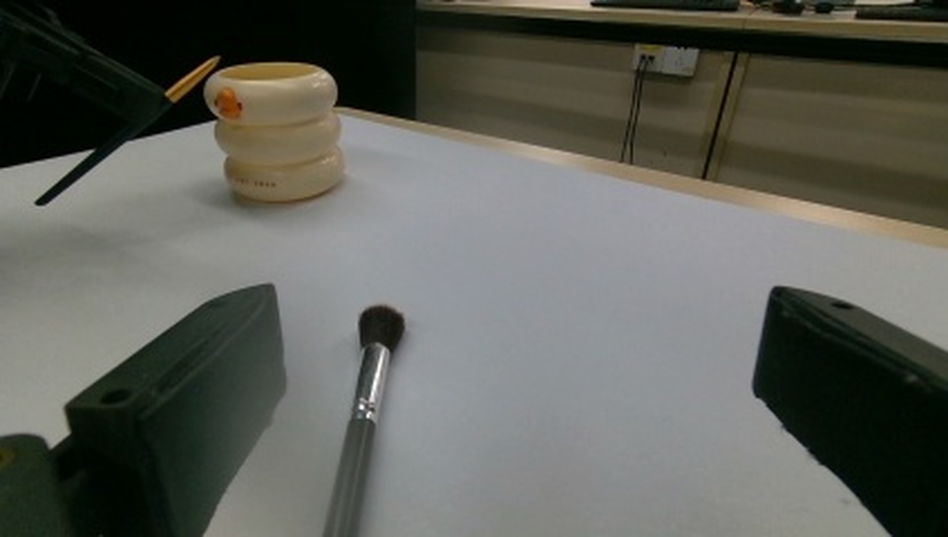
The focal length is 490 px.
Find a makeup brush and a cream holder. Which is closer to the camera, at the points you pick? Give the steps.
Makeup brush: pixel (381, 318), depth ≈ 25.4 cm
Cream holder: pixel (271, 99), depth ≈ 36.1 cm
Depths: 25.4 < 36.1
Closer: makeup brush
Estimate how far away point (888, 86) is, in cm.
116.7
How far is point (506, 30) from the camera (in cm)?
122.4
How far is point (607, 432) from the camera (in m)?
0.211
